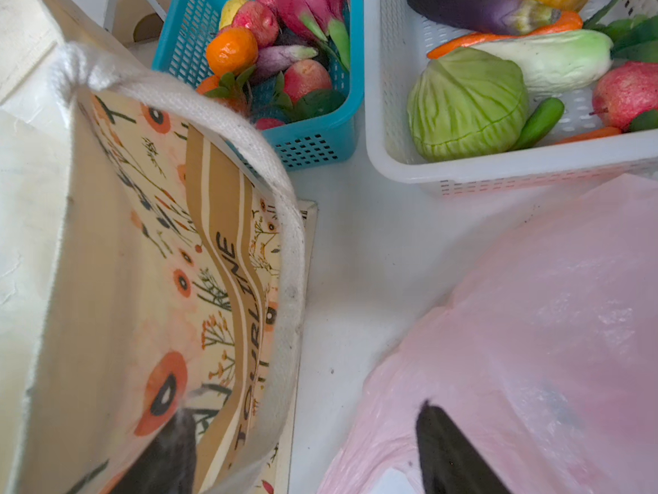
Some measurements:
Which way should the gripper drift, left or right, to bump into the thick woven handle? Answer: Left
Would the centre of the photo get closer to the thick woven handle if the thick woven handle were nudged slightly rightward? Answer: Yes
